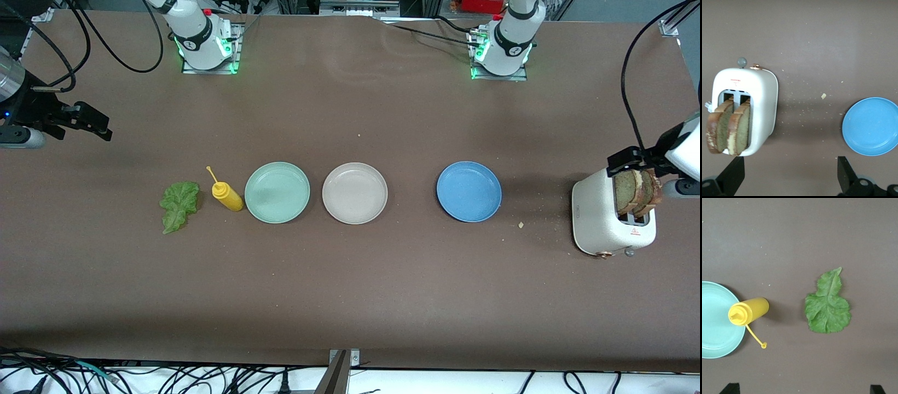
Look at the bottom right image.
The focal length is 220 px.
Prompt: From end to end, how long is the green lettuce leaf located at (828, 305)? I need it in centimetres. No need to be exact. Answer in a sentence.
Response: It's about 15 cm long.

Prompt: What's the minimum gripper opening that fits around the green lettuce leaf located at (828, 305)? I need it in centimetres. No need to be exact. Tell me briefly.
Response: 10 cm wide.

